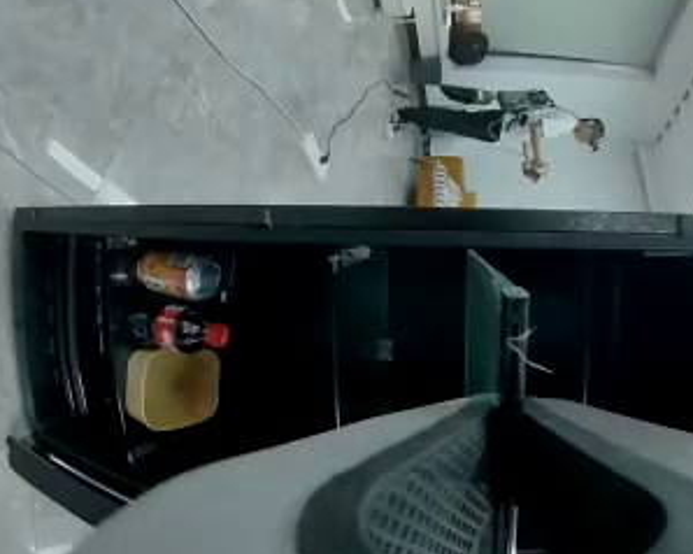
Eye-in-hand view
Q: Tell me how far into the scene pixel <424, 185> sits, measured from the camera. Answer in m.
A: 3.10 metres
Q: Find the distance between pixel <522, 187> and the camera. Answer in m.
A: 3.27 metres
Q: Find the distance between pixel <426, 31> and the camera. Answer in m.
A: 2.61 metres
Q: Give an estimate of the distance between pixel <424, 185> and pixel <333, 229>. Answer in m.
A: 2.97 metres
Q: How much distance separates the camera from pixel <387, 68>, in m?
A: 2.38 metres
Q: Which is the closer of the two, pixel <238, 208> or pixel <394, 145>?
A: pixel <238, 208>
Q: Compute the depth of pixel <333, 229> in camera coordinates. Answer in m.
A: 0.32 metres
